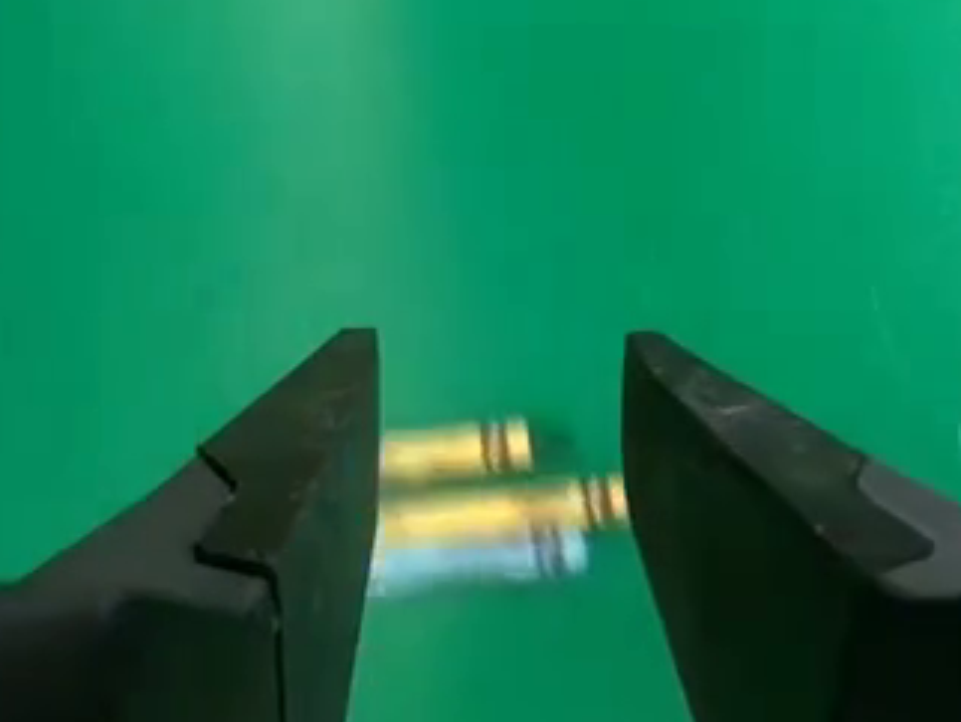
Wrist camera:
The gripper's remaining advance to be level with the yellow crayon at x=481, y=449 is 10.2 cm.
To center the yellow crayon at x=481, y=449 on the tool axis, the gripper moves 0.3 cm right and 7.7 cm down.
